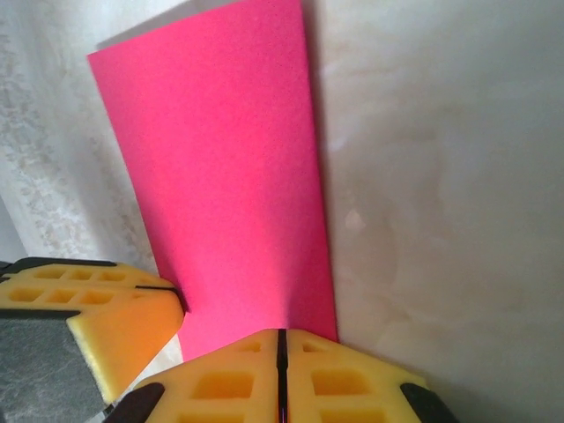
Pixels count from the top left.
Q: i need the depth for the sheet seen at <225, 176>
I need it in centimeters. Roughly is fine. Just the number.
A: 9
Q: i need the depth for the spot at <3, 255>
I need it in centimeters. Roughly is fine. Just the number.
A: 56
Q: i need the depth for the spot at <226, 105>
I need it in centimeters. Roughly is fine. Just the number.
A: 8
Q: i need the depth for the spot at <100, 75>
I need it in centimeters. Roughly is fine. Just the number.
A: 12
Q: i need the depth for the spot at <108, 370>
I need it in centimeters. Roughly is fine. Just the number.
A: 12
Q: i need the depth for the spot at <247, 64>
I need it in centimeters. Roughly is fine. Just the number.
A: 7
